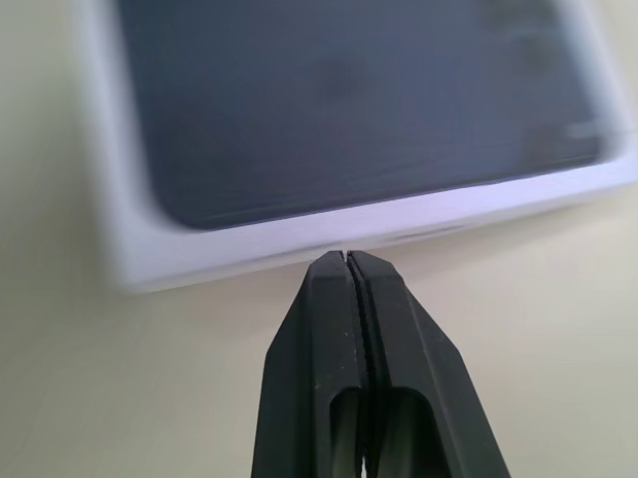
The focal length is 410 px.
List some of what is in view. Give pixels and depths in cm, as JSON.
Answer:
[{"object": "lid", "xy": [356, 104], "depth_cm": 11.6}]

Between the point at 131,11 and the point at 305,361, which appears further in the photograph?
the point at 131,11

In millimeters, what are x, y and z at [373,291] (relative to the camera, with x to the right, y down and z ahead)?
(10, 9, 73)

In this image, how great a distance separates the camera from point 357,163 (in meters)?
0.113

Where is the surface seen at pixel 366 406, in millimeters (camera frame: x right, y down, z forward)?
(7, 25, 61)

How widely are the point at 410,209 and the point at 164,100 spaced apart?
0.073 m

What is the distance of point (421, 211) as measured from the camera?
0.120 metres

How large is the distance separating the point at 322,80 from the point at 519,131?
0.227ft

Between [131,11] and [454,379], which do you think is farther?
[131,11]

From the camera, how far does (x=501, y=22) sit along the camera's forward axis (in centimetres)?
14.2

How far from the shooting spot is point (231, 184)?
10.3cm

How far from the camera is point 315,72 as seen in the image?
114mm

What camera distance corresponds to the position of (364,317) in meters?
0.071

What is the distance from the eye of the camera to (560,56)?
0.158m

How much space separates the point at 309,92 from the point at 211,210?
0.141ft

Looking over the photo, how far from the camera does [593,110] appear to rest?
151 mm
